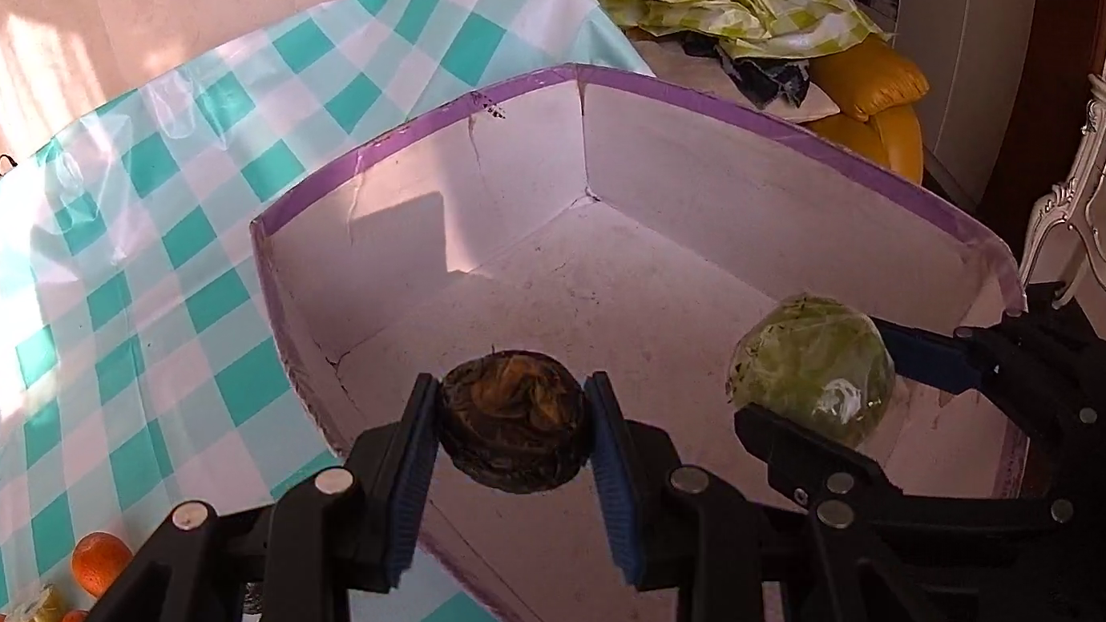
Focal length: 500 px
Operator: Suppose the green fruit at (810, 369) was accidentally set down in the dark brown round fruit at (515, 429)'s spot. To return it, should it go right or left in this view?
Robot: right
Operator: Suppose the picture is shown in a mirror. Does the teal checked cloth at (117, 236) then appear on the left?
Robot: no
